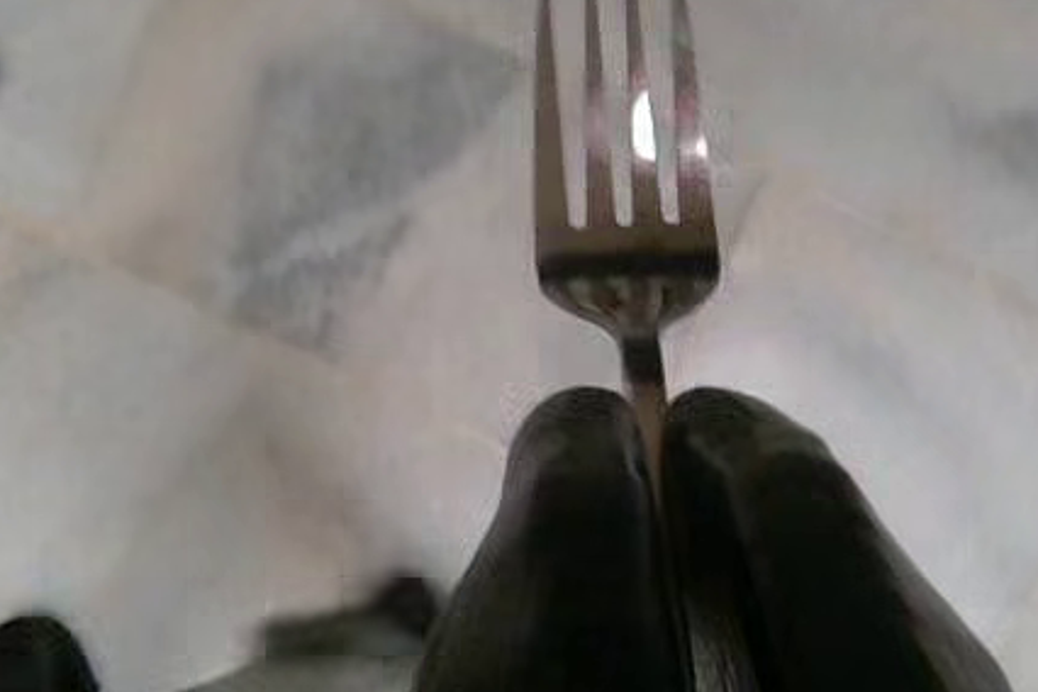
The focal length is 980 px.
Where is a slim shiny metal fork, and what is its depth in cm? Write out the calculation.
Pixel: (632, 278)
Edge pixels: (536, 247), (714, 240)
Size in pixels = sqrt((714 - 536)**2 + (247 - 240)**2) = 178 px
True size ~ 2.2 cm
Depth = focal length * true size / size in pixels = 980 * 2.2 / 178 = 12.1 cm
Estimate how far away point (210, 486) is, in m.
0.659
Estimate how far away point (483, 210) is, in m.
0.671
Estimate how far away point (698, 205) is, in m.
0.120
